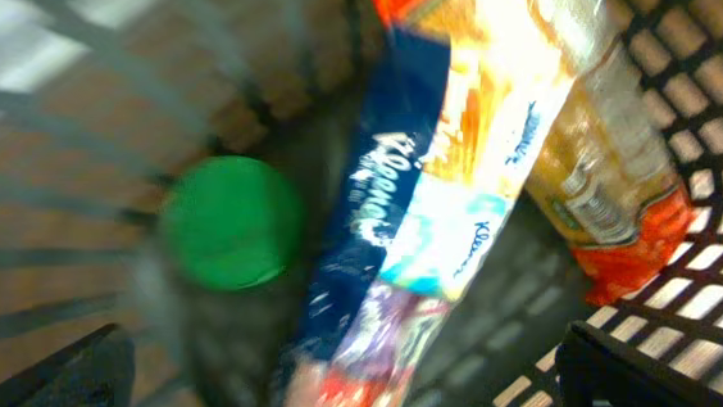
| the spot at pixel (1, 195) depth (from camera) | 169 millimetres |
| camera range to the spot at pixel (454, 46) | 182 millimetres |
| closest to lens, the spot at pixel (677, 289) or the spot at pixel (127, 127) | The spot at pixel (127, 127) |
| viewer distance to the spot at pixel (327, 37) | 237 millimetres |
| depth to the spot at pixel (481, 112) | 183 millimetres |
| the spot at pixel (412, 244) range from camera | 187 millimetres |
